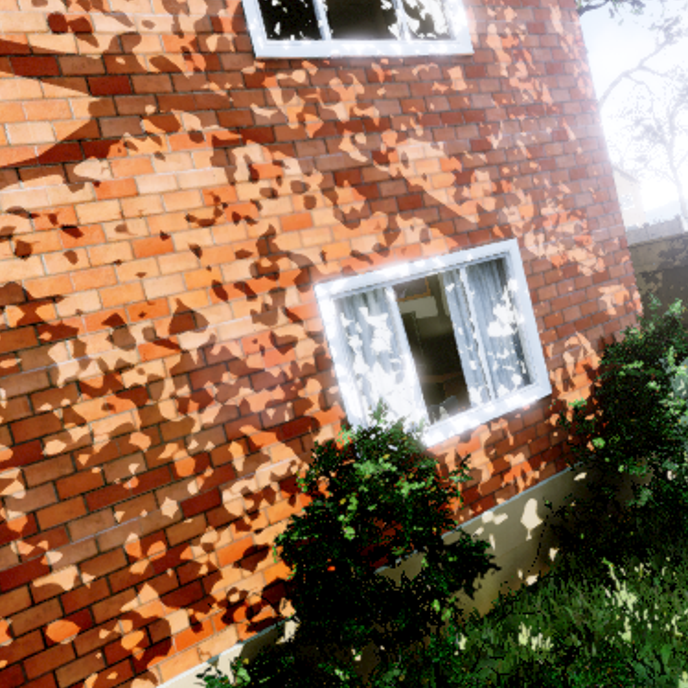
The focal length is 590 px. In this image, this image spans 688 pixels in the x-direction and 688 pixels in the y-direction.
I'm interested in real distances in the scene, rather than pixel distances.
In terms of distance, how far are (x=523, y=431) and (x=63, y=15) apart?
446cm

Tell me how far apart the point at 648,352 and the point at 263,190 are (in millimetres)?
3265

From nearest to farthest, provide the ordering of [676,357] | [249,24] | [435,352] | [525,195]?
[249,24], [676,357], [525,195], [435,352]

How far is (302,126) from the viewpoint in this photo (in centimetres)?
418

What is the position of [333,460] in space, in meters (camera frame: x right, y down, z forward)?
(-0.05, 0.66, 3.34)

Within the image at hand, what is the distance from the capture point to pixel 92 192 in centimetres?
351

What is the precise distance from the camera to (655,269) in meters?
10.6

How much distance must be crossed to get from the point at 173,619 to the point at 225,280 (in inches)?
83.2

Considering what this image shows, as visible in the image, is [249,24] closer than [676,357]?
Yes

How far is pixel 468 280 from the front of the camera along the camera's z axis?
16.4ft

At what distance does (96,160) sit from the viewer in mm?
3529

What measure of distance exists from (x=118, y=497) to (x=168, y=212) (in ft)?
5.76

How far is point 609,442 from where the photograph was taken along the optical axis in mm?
4950

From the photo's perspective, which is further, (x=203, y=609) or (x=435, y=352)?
(x=435, y=352)

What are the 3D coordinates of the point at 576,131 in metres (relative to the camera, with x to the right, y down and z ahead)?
(2.23, -2.03, 5.53)

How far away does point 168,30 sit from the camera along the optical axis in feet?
12.3

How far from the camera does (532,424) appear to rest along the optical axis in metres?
5.08

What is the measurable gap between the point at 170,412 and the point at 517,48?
434 centimetres

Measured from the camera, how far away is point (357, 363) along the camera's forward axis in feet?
14.6

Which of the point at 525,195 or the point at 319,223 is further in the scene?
the point at 525,195

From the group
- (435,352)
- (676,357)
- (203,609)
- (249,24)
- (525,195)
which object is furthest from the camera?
(435,352)

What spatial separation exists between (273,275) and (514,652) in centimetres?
314

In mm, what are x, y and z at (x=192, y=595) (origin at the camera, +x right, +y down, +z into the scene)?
(-931, 1544, 3682)
